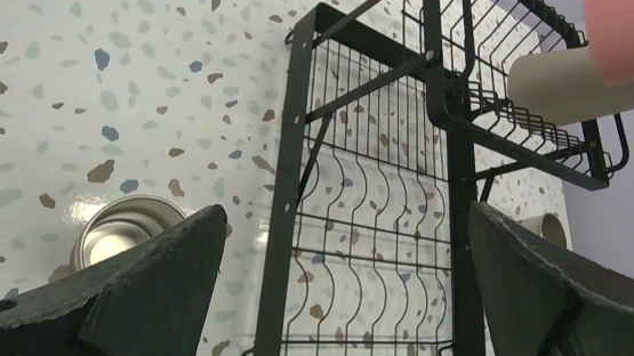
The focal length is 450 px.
Would a gripper starting at the left edge of the image have less or more risk of hitting the beige cup at 560,86 than one at the right edge?
=> less
Should the camera swing right or left to bring the beige cup at 560,86 toward the centre of the view?
=> right
